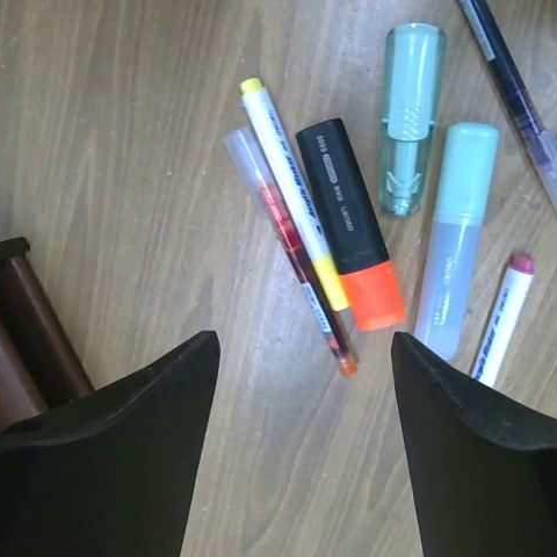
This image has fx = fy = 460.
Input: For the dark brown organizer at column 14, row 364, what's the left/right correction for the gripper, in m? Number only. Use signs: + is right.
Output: -0.156
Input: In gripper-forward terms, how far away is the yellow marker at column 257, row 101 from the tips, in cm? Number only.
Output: 12.5
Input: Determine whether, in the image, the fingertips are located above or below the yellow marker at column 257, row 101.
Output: below
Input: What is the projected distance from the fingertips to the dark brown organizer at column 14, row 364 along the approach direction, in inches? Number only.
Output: 1.5
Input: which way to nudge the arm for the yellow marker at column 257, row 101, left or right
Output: left
